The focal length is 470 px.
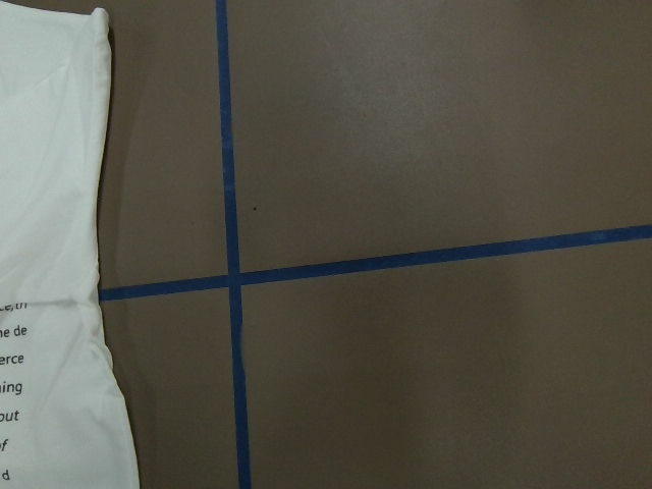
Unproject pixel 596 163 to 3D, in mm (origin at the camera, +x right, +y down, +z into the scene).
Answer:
(208, -61, 364)

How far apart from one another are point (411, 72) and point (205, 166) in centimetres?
19.1

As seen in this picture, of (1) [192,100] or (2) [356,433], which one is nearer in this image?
(2) [356,433]

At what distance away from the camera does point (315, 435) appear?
1.160 feet

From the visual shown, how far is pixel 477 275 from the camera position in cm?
36.0

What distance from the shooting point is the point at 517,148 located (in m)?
0.373

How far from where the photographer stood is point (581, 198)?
0.360m

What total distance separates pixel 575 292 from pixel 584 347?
0.131 ft

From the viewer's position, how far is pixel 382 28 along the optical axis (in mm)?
406

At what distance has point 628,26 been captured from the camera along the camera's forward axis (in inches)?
14.94

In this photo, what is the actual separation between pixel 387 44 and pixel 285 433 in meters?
0.328

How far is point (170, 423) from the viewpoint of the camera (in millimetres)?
368

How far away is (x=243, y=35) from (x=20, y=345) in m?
0.327

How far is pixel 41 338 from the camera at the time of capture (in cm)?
38.7

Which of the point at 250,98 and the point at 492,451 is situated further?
the point at 250,98

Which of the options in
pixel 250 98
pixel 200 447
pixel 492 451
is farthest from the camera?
pixel 250 98

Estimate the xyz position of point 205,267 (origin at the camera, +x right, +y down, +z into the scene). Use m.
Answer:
(-0.100, 0.020, 0.388)

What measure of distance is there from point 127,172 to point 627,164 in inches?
16.06

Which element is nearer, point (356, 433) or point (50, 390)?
point (356, 433)

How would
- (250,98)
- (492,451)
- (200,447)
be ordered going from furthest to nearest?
(250,98) → (200,447) → (492,451)

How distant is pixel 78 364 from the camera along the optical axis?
378 mm

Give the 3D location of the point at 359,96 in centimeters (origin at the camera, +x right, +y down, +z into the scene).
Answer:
(2.7, -12.4, 39.8)

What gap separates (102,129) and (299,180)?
18.1cm
